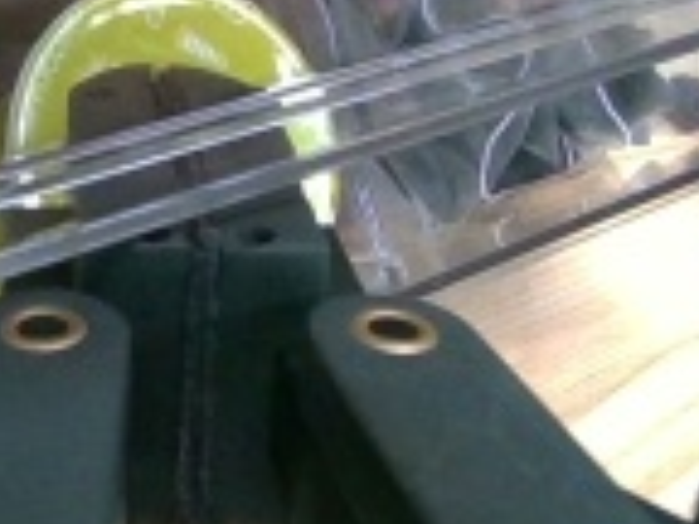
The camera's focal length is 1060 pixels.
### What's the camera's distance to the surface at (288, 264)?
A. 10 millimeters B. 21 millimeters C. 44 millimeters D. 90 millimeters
D

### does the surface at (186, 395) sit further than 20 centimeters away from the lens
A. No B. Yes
A

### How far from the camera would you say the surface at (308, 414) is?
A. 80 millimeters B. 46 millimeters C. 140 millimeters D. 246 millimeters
A

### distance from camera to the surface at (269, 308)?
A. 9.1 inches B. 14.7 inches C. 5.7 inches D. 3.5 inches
D

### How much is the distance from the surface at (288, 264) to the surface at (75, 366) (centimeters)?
2.3 centimeters

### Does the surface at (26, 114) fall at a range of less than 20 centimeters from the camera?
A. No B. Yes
B

